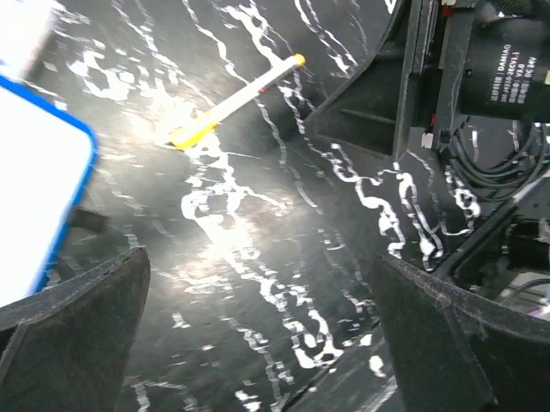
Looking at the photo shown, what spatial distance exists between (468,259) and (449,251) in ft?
0.087

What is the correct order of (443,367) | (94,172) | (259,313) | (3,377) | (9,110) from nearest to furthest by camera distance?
(3,377) < (443,367) < (9,110) < (94,172) < (259,313)

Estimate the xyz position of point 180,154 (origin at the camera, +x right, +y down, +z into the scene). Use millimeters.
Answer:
(-79, -43, 306)

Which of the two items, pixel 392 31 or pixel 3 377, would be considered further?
pixel 392 31

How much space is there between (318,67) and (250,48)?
6.8 centimetres

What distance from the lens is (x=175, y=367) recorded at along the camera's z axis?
0.310 m

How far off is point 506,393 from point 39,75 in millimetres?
320

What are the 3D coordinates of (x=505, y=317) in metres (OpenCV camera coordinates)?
(0.049, 0.024, 0.080)

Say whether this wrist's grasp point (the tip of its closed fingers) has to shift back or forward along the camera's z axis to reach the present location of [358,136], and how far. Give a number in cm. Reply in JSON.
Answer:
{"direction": "forward", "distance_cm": 9.9}

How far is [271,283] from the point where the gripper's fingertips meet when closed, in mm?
199

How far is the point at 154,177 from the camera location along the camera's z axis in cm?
29.9

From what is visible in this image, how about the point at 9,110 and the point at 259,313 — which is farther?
the point at 259,313

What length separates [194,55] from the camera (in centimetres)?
30.8

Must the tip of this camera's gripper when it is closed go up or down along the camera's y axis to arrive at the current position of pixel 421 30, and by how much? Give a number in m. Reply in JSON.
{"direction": "up", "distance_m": 0.111}

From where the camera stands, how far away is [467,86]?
215mm

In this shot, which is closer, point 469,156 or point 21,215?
point 21,215

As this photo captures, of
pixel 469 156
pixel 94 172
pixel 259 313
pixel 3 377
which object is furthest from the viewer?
pixel 469 156

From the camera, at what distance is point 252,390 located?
0.337 m

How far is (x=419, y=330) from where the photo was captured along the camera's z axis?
4.03 inches

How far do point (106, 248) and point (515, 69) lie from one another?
0.295 metres

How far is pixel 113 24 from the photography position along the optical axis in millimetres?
284

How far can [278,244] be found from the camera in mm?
342

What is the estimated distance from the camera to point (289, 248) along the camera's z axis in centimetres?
34.6

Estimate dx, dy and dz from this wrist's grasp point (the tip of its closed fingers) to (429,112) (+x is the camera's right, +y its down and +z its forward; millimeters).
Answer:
(100, -76, 79)

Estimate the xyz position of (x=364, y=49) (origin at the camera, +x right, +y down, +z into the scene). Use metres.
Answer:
(0.089, -0.155, 0.369)

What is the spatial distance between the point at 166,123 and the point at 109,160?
54mm

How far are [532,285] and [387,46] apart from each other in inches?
15.84
